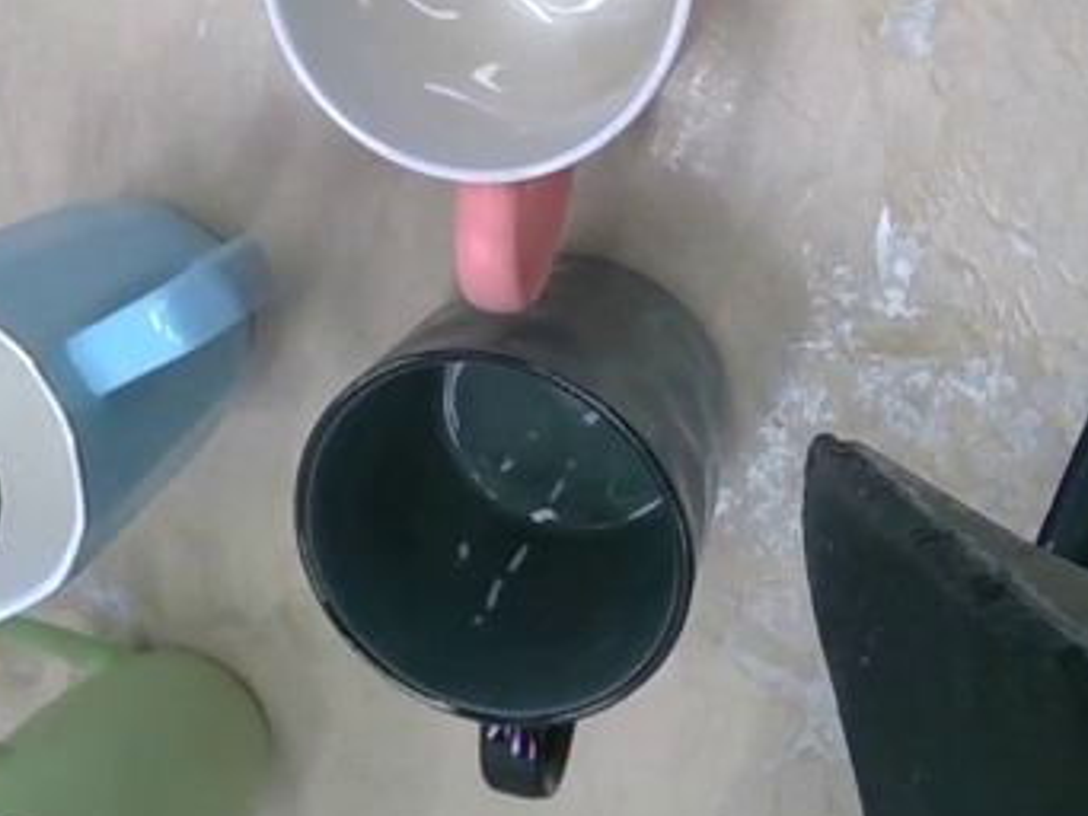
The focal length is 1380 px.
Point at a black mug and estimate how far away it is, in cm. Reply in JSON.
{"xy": [512, 454], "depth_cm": 37.8}
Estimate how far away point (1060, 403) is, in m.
0.34
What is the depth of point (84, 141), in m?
0.40
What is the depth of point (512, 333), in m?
0.29
